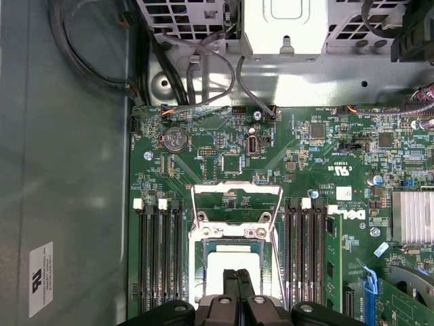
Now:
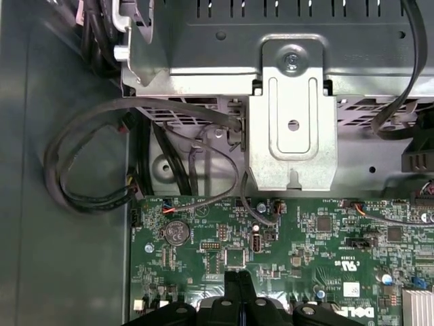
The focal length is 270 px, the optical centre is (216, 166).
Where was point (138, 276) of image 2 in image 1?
[138, 183]
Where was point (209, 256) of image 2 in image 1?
[206, 162]
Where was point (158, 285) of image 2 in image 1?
[157, 191]
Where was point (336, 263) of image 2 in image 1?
[329, 168]
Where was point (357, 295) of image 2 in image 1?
[349, 198]
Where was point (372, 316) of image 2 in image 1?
[363, 218]
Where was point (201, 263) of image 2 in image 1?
[198, 169]
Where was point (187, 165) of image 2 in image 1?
[185, 82]
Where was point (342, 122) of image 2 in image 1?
[335, 31]
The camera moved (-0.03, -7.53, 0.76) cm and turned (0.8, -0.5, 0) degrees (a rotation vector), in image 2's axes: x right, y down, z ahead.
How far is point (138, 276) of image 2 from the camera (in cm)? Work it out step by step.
In image 1: (138, 183)
Lens distortion: small
With the camera's turn undone = (138, 183) rotated by (-0.8, 0.5, 0) degrees = (140, 187)
Shift in y = 187 - 276 = -89 px
Pixels from centre = 187 - 166 = 21 px
Depth = (focal length × move down - pixels from centre × move ahead) / shift = (270 × (-7.53) - 21 × 0.76) / (-89) = (-2033.1 - 15.96) / (-89) = -2049.06 / (-89) = 23.0 cm
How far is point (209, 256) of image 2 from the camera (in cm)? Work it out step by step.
In image 1: (206, 162)
Lens distortion: small
With the camera's turn undone = (206, 162) rotated by (-0.8, 0.5, 0) degrees = (208, 166)
Shift in y = 166 - 256 = -90 px
Pixels from centre = 166 - 166 = 0 px
Depth = (focal length × move down - pixels from centre × move ahead) / shift = (270 × (-7.53) - 0 × 0.76) / (-90) = (-2033.1 - 0) / (-90) = -2033.1 / (-90) = 22.6 cm
